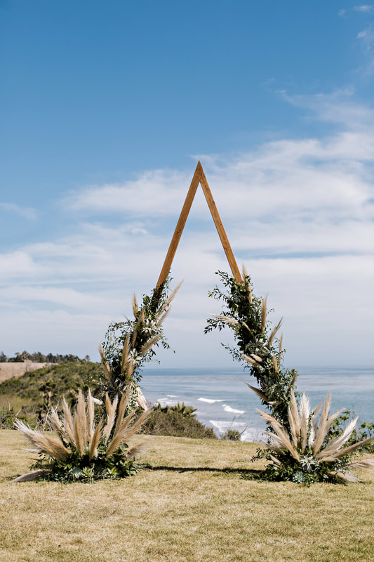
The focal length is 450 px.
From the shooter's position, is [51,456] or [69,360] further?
[69,360]

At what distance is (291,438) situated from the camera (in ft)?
19.8

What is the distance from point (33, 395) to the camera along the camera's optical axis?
22781 millimetres

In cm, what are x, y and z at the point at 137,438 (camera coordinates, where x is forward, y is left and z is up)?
(1033, 112, -357)

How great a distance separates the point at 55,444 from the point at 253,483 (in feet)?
8.46

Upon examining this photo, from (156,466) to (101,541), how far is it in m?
3.34

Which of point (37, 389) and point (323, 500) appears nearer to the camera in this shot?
point (323, 500)

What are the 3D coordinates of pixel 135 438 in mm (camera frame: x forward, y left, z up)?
(10109, 1157, -3511)

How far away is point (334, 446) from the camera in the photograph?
5.84 meters

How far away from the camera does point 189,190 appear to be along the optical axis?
22.6ft

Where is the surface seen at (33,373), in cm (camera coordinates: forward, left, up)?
(2655, 899, -540)

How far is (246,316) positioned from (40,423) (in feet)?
29.3

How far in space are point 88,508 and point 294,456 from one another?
8.77 ft

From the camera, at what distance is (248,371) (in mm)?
6996

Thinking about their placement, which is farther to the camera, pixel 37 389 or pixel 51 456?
pixel 37 389

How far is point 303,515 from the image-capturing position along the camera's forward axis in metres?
4.46

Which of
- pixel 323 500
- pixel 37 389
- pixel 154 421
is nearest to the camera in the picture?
pixel 323 500

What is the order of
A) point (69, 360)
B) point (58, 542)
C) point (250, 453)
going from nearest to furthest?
point (58, 542)
point (250, 453)
point (69, 360)

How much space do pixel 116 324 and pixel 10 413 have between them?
8.35m

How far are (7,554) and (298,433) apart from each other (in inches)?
150

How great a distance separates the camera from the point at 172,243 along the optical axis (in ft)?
22.2

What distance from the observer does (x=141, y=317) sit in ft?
21.2

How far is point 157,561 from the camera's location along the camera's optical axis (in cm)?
338
